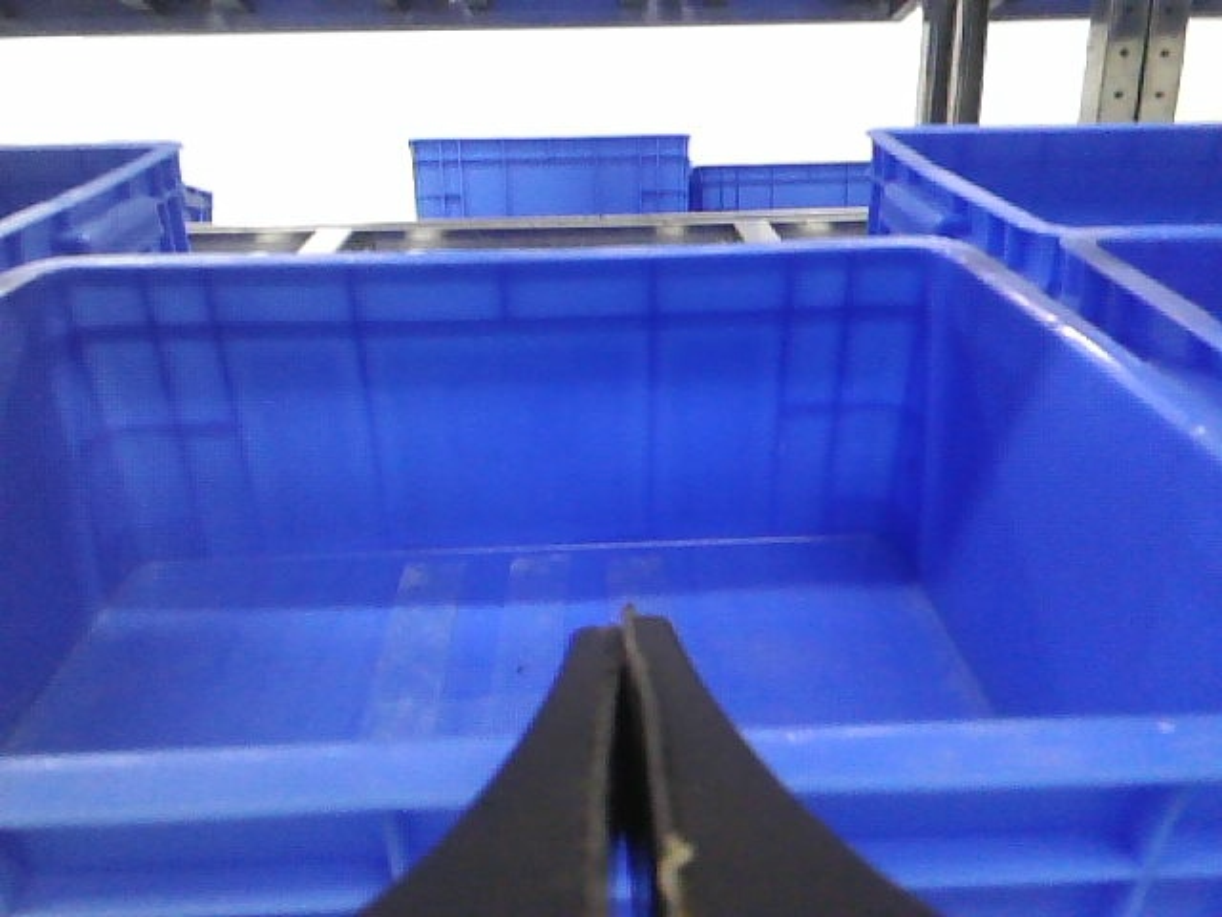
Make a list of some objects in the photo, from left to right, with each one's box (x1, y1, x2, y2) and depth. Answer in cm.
- blue plastic bin: [0, 239, 1222, 917], 47.8 cm
- blue plastic bin: [0, 143, 189, 271], 53.8 cm
- blue plastic bin: [411, 136, 689, 218], 119.6 cm
- blue plastic bin: [691, 162, 871, 210], 139.4 cm
- blue plastic bin: [871, 124, 1222, 292], 69.0 cm
- blue plastic bin: [1062, 227, 1222, 409], 35.9 cm

